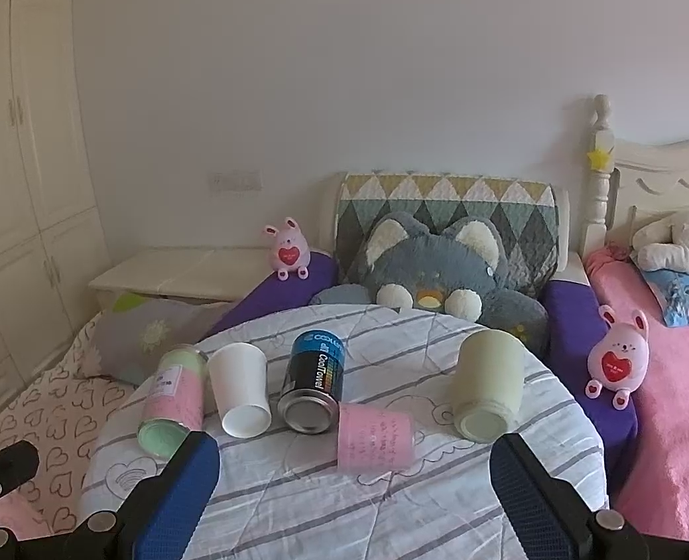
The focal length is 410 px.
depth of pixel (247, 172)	1.511 meters
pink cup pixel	(374, 434)
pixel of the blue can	(313, 391)
